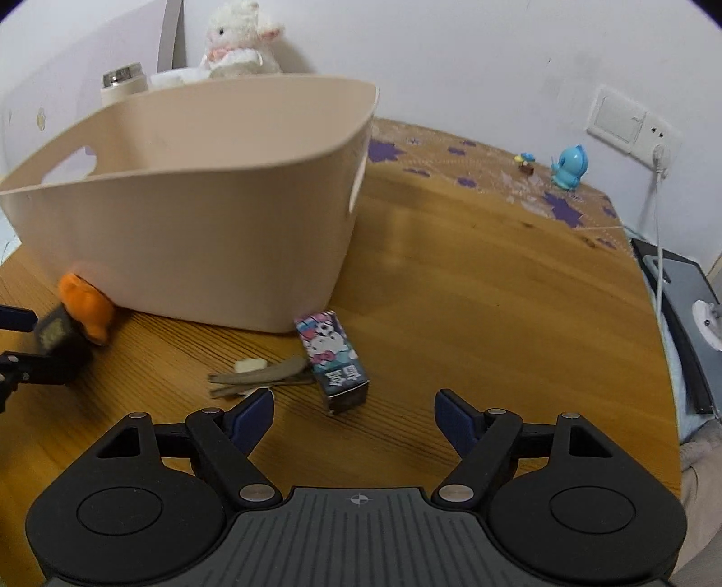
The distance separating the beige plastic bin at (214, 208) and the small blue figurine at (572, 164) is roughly 46.5 cm.
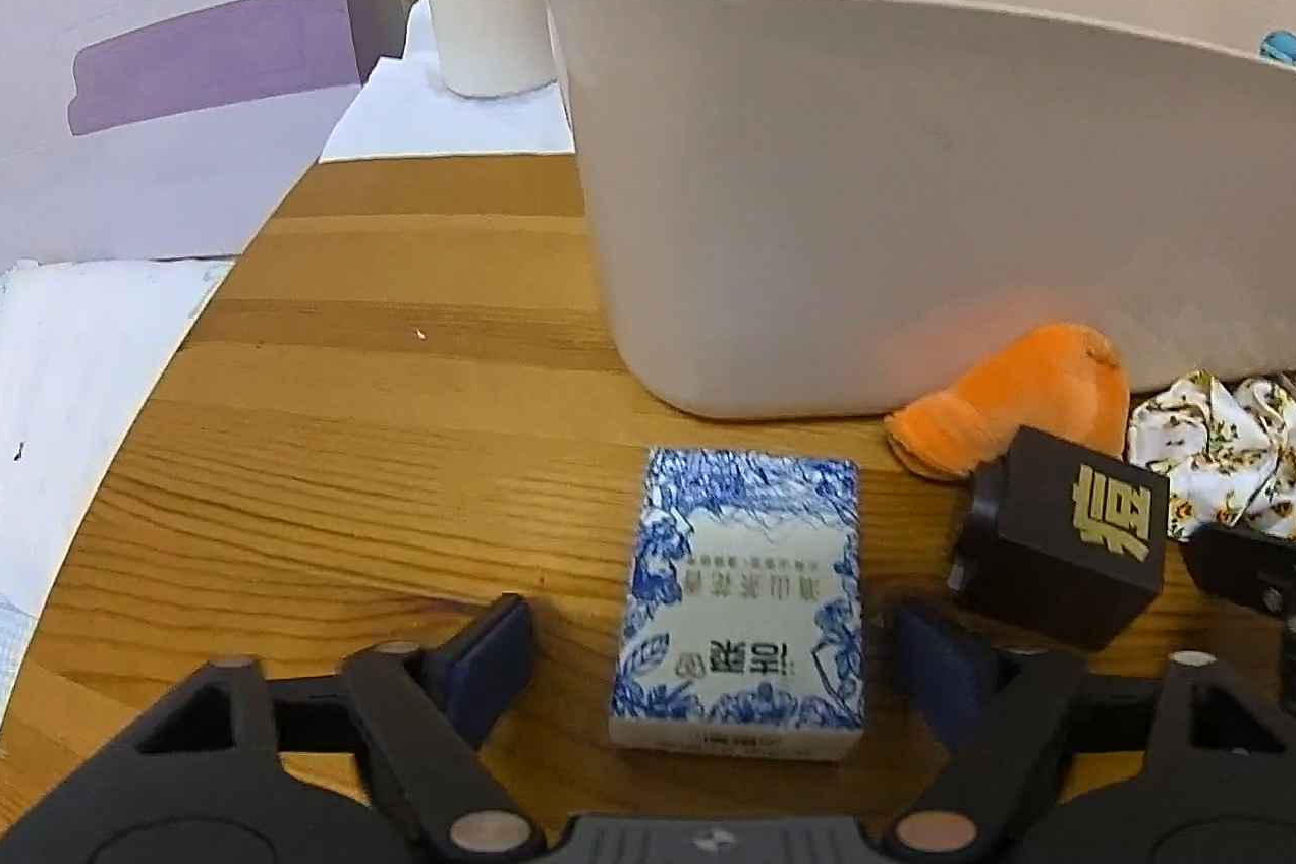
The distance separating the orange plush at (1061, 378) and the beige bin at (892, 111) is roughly 7.6 cm.
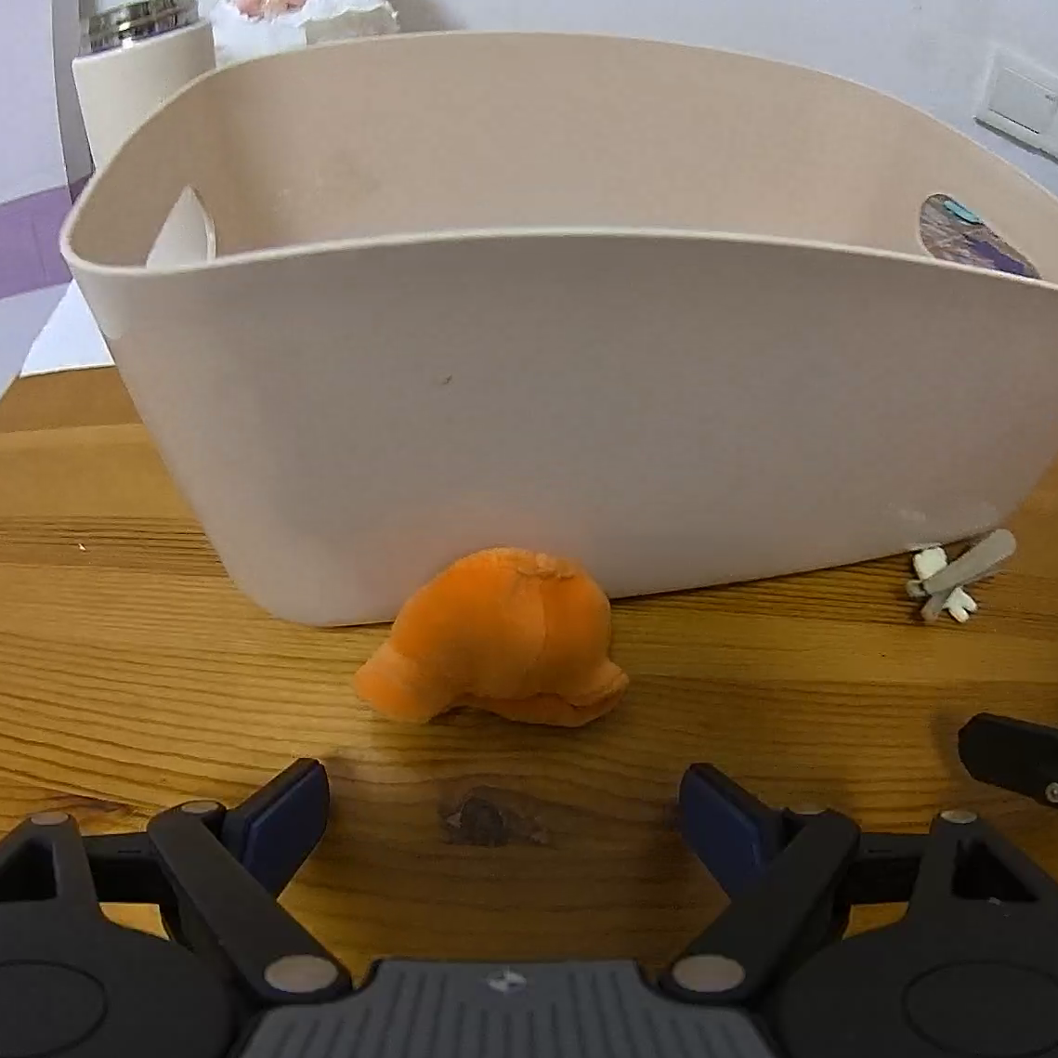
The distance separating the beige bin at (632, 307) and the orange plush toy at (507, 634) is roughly 7.3 cm.
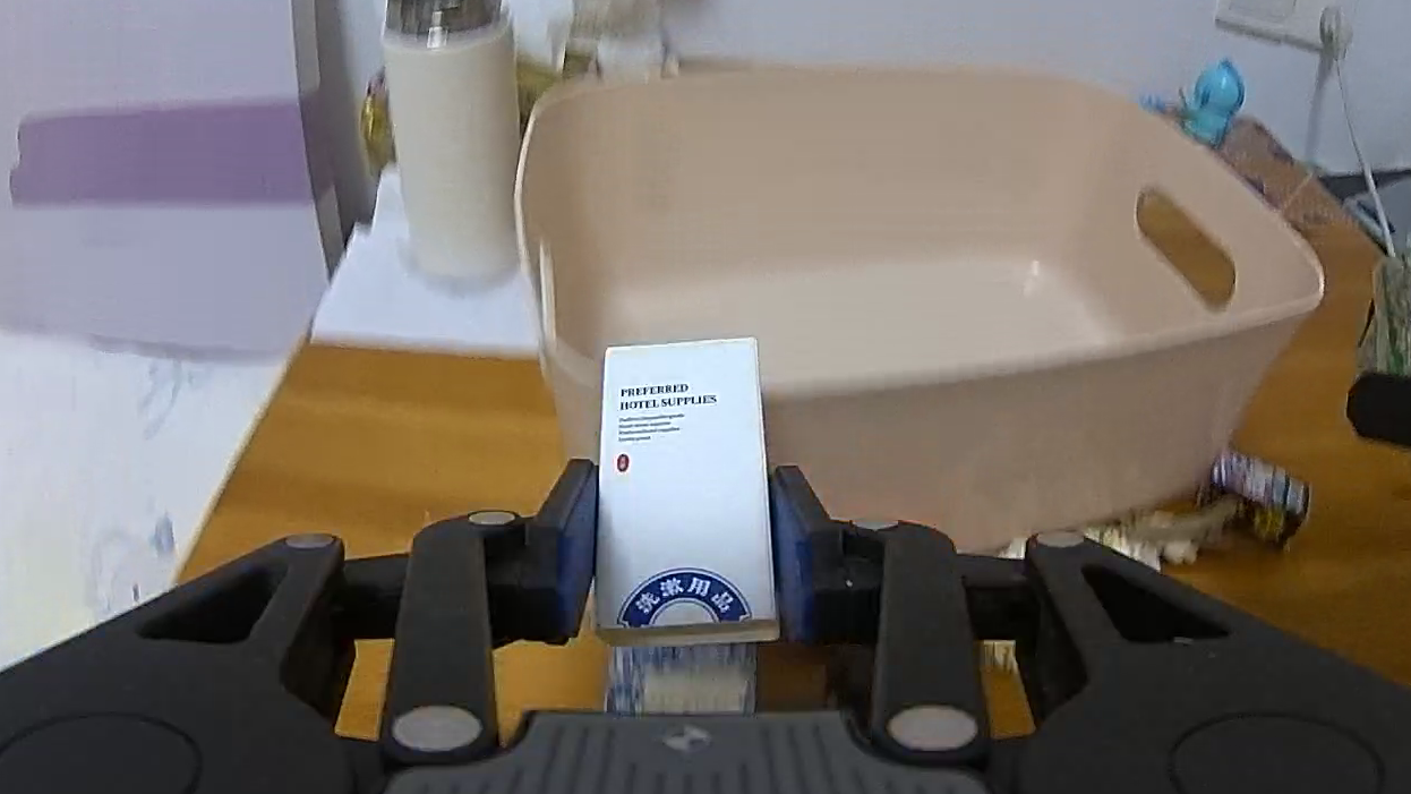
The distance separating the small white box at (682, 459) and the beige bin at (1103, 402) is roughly 16.0 cm.
